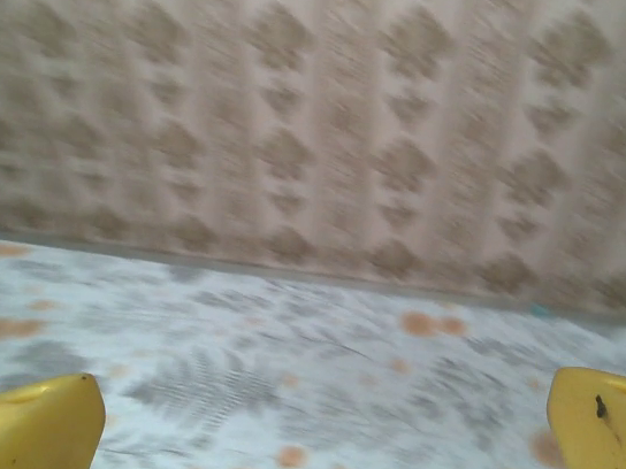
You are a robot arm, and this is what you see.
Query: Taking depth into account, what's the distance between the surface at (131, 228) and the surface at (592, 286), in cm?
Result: 62.8 cm
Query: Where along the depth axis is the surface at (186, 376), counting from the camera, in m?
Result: 0.475 m
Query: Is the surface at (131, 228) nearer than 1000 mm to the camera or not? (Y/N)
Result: Y
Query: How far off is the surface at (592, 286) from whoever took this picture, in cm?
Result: 54.5 cm
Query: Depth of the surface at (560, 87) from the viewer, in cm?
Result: 42.7 cm
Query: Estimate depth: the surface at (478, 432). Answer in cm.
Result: 42.0 cm
